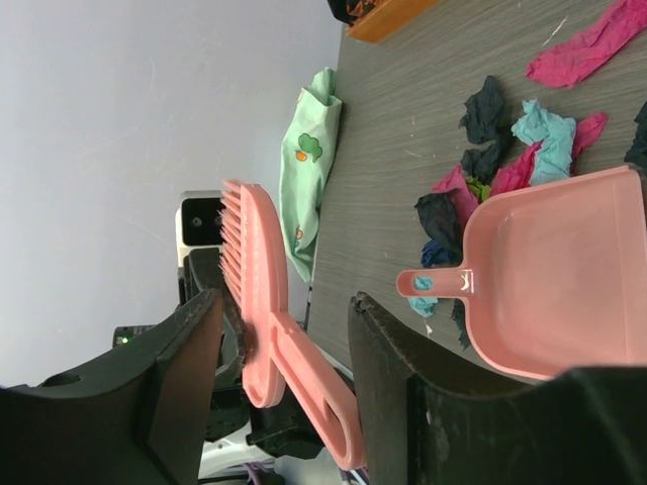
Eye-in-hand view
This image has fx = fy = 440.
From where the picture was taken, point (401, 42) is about 57 cm away.
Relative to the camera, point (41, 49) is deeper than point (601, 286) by 32 cm.
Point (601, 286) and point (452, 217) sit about 13 cm from each other.
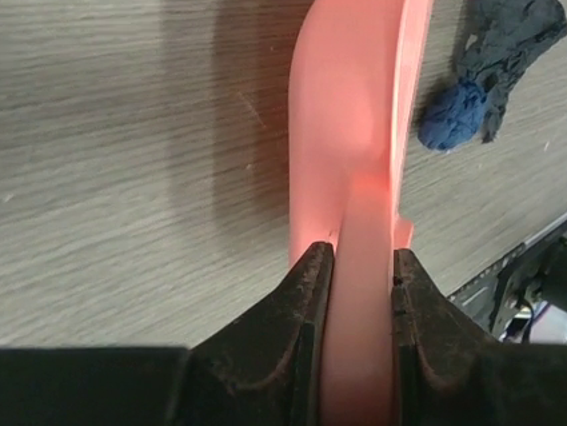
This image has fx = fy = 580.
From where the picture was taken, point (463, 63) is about 28 cm away.
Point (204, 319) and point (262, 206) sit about 5 cm from each other.
